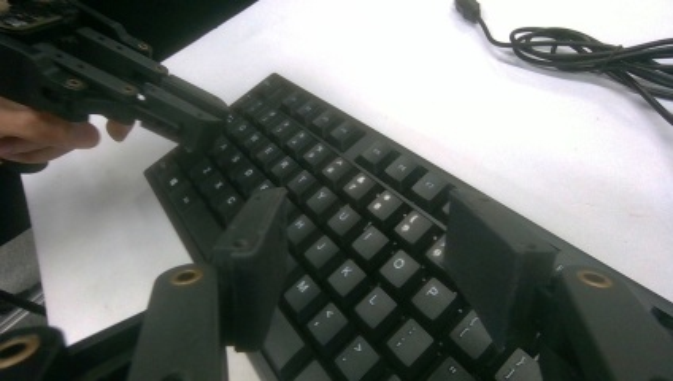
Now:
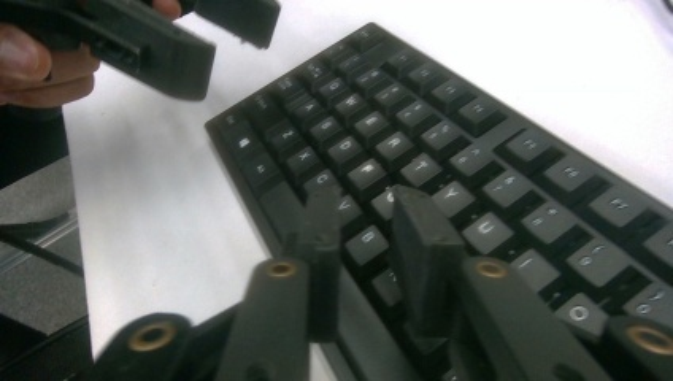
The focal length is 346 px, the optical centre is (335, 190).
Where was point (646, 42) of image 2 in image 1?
[475, 64]
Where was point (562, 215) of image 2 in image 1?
[393, 198]
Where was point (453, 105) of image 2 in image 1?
[327, 130]
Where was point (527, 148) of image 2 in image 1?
[375, 154]
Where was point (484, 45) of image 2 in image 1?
[364, 79]
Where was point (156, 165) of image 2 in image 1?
[106, 212]
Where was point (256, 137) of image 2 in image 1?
[183, 176]
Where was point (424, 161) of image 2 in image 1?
[304, 175]
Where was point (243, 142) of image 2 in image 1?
[173, 181]
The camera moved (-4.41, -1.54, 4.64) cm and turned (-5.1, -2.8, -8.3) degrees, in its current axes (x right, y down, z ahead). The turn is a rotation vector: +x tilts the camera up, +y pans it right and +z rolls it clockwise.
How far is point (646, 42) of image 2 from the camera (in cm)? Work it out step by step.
Same point in image 1: (475, 64)
Lens distortion: small
Corrected for the turn = (475, 64) rotated by (5.1, 2.8, 8.3) degrees = (521, 49)
Disparity in x = 521 - 646 = -125 px
Pixels from centre = 521 - 335 = 186 px
Depth = (focal length * move right - pixels from centre * move ahead) / disparity = (346 * (-4.41) - 186 * 4.64) / (-125) = (-1525.86 - 863.04) / (-125) = -2388.9 / (-125) = 19.1 cm
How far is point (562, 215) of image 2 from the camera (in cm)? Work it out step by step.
Same point in image 1: (393, 198)
Lens distortion: small
Corrected for the turn = (393, 198) rotated by (5.1, 2.8, 8.3) degrees = (411, 177)
Disparity in x = 411 - 562 = -151 px
Pixels from centre = 411 - 335 = 76 px
Depth = (focal length * move right - pixels from centre * move ahead) / disparity = (346 * (-4.41) - 76 * 4.64) / (-151) = (-1525.86 - 352.64) / (-151) = -1878.5 / (-151) = 12.4 cm
